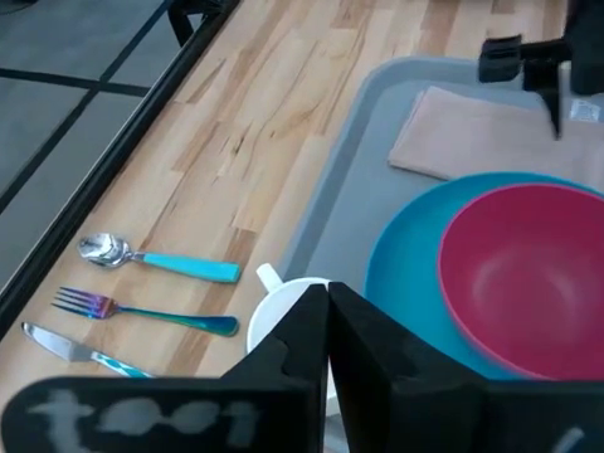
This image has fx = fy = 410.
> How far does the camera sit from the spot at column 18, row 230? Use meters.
1.704 m.
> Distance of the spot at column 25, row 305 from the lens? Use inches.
17.5 in.
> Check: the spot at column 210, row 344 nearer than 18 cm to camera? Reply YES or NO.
NO.
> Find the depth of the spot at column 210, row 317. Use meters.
0.399 m.
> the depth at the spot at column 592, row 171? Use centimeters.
41.4 cm.
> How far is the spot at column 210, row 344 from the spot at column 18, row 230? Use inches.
68.4 in.
